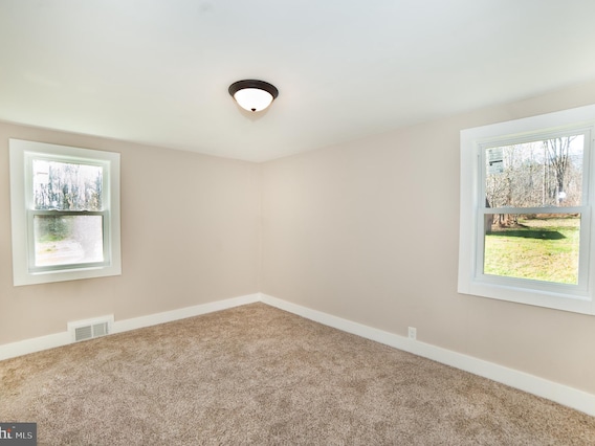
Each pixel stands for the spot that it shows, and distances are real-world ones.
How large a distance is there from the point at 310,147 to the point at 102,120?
2334 millimetres

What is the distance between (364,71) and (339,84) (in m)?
0.23

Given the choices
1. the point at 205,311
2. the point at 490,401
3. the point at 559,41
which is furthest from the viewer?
the point at 205,311

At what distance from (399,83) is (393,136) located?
1117 mm

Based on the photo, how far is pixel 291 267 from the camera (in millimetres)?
4438

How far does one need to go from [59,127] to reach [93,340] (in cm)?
236

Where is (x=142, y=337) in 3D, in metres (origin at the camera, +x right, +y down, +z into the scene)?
(-1.80, 1.34, 3.45)

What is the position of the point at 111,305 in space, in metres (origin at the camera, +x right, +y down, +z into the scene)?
(-2.25, 1.00, 3.59)

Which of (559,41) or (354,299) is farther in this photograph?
(354,299)

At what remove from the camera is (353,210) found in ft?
11.8

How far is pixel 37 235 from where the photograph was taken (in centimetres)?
317

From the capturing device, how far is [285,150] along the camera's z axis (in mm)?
4107

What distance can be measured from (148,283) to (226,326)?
3.84 ft

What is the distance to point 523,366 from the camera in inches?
93.7

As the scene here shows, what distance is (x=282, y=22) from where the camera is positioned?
4.81 feet

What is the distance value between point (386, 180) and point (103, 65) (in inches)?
105

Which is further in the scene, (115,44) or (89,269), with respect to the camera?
(89,269)

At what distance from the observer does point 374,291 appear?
3396 mm

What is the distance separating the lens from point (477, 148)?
266 cm

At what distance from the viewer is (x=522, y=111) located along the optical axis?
2.40 metres

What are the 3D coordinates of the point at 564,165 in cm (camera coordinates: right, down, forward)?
(208, -45, 229)

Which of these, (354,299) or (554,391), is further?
(354,299)

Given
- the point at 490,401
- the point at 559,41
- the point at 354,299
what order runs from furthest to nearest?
the point at 354,299 → the point at 490,401 → the point at 559,41
